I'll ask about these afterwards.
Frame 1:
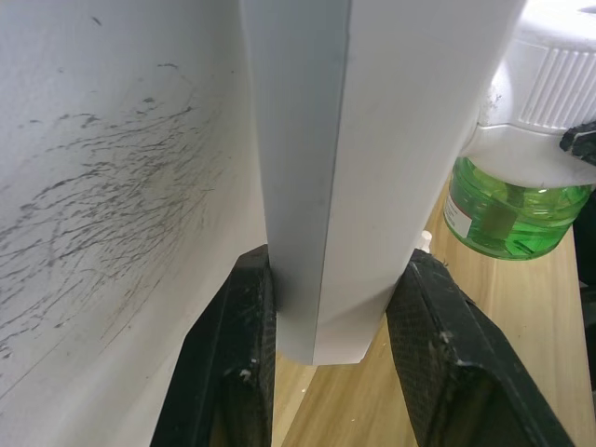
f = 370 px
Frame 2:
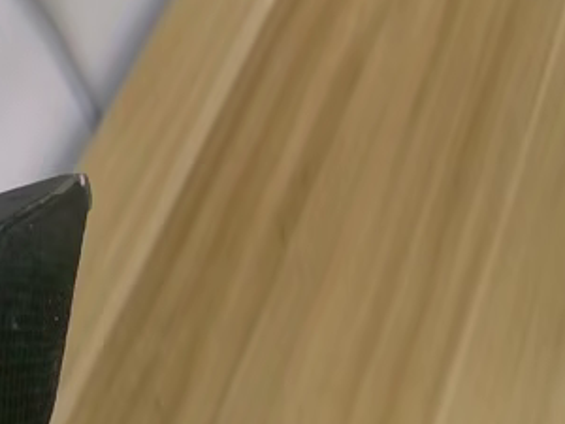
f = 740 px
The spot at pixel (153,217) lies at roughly 35.9 centimetres from the camera.
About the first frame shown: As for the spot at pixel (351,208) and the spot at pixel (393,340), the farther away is the spot at pixel (393,340).
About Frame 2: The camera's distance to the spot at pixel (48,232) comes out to 8.7 centimetres.
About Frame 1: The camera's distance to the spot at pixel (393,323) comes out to 8.3 centimetres.
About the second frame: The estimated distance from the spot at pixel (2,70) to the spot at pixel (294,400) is 17.7 centimetres.
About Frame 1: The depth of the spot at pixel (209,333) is 6.5 centimetres.
